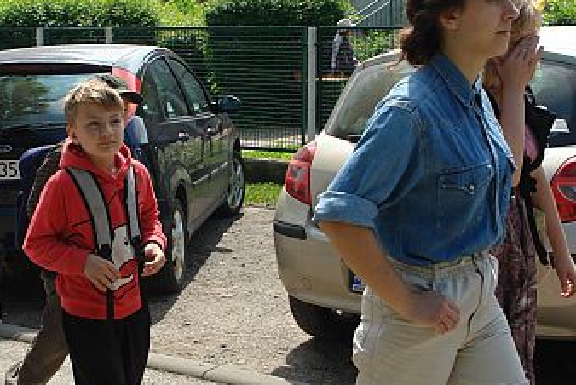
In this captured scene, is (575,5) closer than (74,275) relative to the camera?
No

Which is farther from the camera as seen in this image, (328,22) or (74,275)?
(328,22)

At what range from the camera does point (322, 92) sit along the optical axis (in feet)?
42.9

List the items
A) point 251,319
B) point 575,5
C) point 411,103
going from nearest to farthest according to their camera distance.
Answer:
point 411,103, point 251,319, point 575,5

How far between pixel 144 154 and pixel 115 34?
24.5 ft

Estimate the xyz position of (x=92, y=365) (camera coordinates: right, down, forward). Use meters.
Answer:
(-0.70, 0.62, 4.02)

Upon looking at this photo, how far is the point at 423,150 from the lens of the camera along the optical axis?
9.60ft

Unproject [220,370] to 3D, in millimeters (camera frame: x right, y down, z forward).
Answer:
(-359, 948, 5980)

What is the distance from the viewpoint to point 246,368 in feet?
19.8

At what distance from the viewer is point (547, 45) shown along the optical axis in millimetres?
5617

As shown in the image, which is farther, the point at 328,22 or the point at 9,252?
the point at 328,22

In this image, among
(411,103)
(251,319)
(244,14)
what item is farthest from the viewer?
(244,14)

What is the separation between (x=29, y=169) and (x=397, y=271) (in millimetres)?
2471

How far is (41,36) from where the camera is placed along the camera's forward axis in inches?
585

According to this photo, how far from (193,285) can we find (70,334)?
388 centimetres

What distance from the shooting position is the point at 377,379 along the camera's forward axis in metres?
3.14

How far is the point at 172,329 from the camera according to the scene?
22.5 feet

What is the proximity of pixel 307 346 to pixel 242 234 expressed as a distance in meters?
3.35

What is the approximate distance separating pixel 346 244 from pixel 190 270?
5.63m

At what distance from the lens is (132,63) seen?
7.80 meters

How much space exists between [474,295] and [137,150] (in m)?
2.51

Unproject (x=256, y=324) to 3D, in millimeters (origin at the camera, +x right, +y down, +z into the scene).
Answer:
(-195, 812, 6927)

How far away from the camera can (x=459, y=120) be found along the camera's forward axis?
9.86 ft
